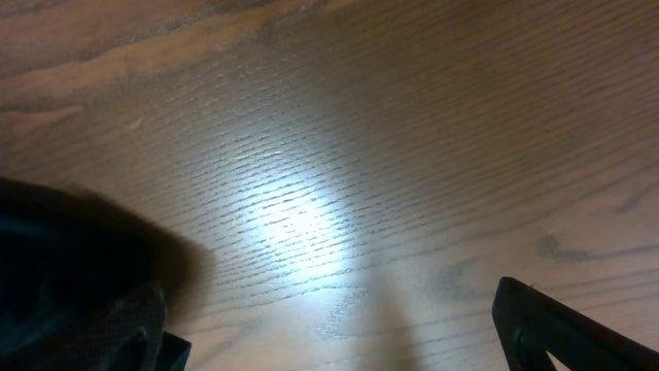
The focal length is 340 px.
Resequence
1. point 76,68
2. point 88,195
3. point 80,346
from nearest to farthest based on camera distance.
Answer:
point 80,346 → point 76,68 → point 88,195

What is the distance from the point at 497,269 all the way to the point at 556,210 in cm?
5.6

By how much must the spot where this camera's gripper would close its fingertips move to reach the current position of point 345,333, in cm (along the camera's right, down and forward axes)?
(1.5, 8.2, 16.5)

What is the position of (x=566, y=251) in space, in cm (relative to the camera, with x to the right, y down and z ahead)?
(17.0, 4.8, 23.4)

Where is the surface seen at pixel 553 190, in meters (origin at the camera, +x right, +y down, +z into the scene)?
(0.145, 0.004, 0.212)

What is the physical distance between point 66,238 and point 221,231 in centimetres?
9.3

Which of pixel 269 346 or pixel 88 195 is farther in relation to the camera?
pixel 269 346

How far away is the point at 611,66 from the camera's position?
0.180 meters

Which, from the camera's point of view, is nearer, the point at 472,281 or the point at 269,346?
the point at 472,281

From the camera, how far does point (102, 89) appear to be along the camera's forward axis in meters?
0.176

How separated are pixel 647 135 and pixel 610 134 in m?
0.023

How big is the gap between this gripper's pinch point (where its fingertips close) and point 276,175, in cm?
11.7

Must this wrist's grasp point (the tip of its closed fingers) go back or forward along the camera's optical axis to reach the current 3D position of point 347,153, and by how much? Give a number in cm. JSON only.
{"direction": "forward", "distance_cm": 10.1}

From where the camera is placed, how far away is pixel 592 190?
21.3cm

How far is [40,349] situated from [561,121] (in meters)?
0.239

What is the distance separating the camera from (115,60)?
170 mm

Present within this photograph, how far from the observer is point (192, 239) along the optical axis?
0.715 ft

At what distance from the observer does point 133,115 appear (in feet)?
0.599

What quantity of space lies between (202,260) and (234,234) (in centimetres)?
3.1

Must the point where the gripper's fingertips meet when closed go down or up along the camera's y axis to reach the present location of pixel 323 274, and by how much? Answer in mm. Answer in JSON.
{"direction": "down", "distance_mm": 28}

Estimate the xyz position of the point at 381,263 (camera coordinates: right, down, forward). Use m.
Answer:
(0.038, 0.055, 0.232)

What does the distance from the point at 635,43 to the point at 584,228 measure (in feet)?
0.382

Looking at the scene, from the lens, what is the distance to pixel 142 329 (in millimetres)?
84

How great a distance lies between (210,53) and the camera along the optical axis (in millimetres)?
170

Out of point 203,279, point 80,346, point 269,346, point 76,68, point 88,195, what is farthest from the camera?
point 269,346

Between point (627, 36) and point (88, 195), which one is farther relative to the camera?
point (88, 195)

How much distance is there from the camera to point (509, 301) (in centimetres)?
8.6
